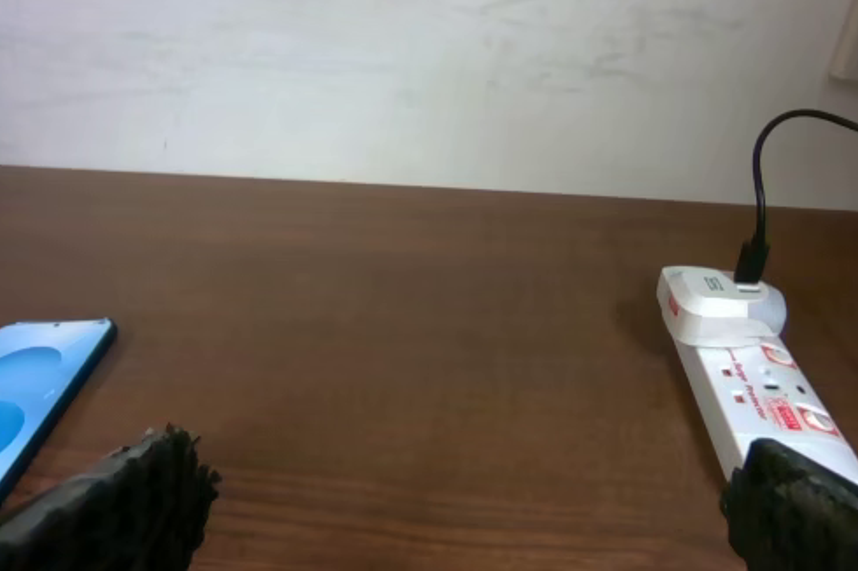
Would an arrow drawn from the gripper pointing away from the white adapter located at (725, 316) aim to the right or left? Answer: left
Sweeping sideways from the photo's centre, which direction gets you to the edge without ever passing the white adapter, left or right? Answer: left
